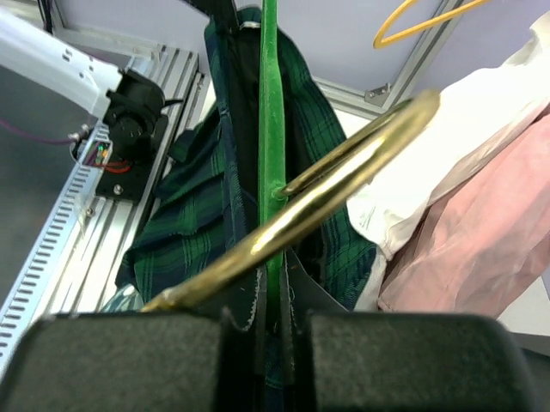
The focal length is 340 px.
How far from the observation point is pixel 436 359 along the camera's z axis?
31 mm

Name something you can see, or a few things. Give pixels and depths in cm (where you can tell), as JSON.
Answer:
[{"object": "hook", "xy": [344, 176], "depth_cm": 7.4}, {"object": "skirt", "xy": [228, 197]}]

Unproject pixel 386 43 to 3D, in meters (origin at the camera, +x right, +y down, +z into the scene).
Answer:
(0.145, -0.224, 0.449)

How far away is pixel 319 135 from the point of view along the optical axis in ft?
1.085

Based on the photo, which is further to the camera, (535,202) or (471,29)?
(471,29)

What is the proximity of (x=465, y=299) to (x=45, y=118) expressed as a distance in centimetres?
68.7

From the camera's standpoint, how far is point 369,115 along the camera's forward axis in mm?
765

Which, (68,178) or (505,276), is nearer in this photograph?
(505,276)

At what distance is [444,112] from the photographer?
26.4 centimetres

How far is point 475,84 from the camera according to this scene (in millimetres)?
263

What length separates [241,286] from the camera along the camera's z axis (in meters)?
0.096

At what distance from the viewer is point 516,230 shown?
0.205 meters

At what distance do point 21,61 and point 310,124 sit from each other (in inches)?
14.58

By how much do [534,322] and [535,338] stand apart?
29.2 cm

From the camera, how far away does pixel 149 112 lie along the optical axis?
482 millimetres

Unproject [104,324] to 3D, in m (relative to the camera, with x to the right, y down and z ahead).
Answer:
(-0.017, 0.012, 0.033)

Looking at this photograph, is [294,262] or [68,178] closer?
[294,262]

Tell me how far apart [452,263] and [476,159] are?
70 millimetres
